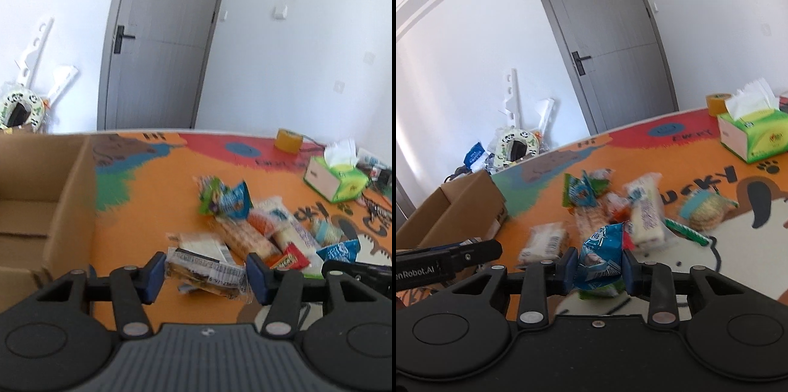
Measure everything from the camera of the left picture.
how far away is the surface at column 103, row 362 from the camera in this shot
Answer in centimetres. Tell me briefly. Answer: Maybe 4.5 cm.
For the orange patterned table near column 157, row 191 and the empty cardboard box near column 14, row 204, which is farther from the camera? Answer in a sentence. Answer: The more distant is the orange patterned table.
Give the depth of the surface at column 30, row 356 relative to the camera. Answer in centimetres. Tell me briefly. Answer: Close to 4.0 cm.
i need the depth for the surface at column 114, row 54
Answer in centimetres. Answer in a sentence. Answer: I'd say 153.3 cm.
